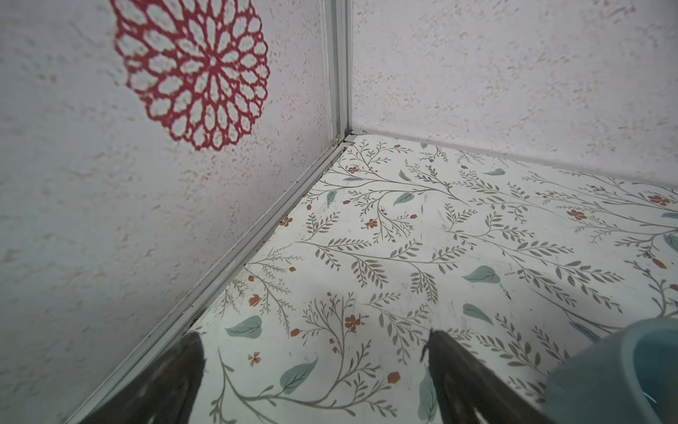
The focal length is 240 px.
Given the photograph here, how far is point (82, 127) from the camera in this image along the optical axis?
0.595ft

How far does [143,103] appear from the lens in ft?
0.69

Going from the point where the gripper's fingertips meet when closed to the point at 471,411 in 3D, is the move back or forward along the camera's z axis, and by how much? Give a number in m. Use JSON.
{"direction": "back", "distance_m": 0.017}

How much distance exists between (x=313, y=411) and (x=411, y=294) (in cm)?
12.0

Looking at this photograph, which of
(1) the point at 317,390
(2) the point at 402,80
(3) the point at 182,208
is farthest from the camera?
(2) the point at 402,80

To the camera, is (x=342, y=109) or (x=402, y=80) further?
(x=342, y=109)

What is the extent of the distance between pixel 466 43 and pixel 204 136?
0.37 metres

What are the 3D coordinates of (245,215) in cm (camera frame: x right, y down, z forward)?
(-11.0, 0.8, 35.6)

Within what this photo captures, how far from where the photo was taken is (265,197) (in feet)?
1.26

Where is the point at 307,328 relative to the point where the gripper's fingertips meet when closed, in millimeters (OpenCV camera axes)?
(-10, 48, 118)

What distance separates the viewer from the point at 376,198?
12.48 inches

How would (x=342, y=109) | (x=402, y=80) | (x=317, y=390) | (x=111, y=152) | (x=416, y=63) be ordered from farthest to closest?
1. (x=342, y=109)
2. (x=402, y=80)
3. (x=416, y=63)
4. (x=111, y=152)
5. (x=317, y=390)

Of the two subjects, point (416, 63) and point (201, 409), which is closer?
point (201, 409)

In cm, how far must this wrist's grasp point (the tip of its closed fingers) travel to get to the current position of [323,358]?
11.8

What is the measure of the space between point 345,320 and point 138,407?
0.565ft

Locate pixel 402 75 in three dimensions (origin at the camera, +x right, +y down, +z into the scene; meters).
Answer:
(0.138, -0.209, 0.395)

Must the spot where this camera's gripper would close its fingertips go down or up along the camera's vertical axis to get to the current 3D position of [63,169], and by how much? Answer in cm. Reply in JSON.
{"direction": "up", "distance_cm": 8.0}

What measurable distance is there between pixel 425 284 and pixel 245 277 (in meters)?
0.18

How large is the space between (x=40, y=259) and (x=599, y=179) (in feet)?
1.89

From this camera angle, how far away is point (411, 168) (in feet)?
1.16

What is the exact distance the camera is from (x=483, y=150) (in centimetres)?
39.0

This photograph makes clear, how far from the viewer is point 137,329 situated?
261 millimetres

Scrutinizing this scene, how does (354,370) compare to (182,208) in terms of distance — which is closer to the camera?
(354,370)

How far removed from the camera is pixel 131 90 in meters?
0.20

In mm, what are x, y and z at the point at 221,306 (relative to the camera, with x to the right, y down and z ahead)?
(-96, 89, 235)

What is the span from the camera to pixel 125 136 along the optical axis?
206 millimetres

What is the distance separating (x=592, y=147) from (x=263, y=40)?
457mm
